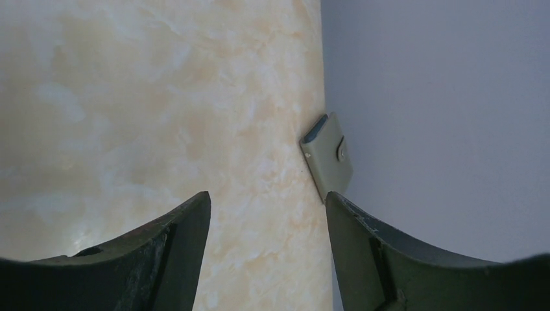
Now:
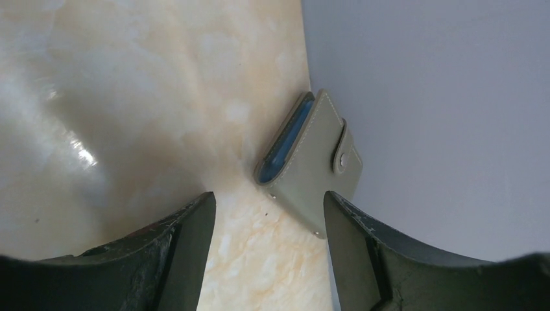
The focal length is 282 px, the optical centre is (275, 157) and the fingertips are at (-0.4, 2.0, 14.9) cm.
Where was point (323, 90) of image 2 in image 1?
[333, 112]
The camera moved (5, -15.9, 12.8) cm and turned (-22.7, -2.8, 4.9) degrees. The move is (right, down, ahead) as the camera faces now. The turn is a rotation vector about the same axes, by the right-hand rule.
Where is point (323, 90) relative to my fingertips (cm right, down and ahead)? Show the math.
Match in image 1: (333, 112)
Lens distortion: small
Corrected for the turn = (333, 112) rotated by (22.7, 2.8, -4.9) degrees = (348, -26)
Disparity in y = -26 - 90 = -116 px
Pixels from centre = -26 - 157 = -183 px
Depth = (focal length * move down - pixels from centre * move ahead) / disparity = (282 * (-15.9) - (-183) * 12.8) / (-116) = (-4483.8 - (-2342.4)) / (-116) = -2141.4 / (-116) = 18.5 cm
Right of the camera = (x - centre x) * depth / focal length = (323 - 275) * 18.5 / 282 = 3.1 cm
Down from the camera = (y - centre y) * depth / focal length = (90 - 157) * 18.5 / 282 = -4.4 cm
From the fingertips = (right, down, depth) - fingertips = (3.1, -4.4, 18.5) - (-0.4, 2.0, 14.9) = (3.5, -6.4, 3.6) cm
Between the fingers? no
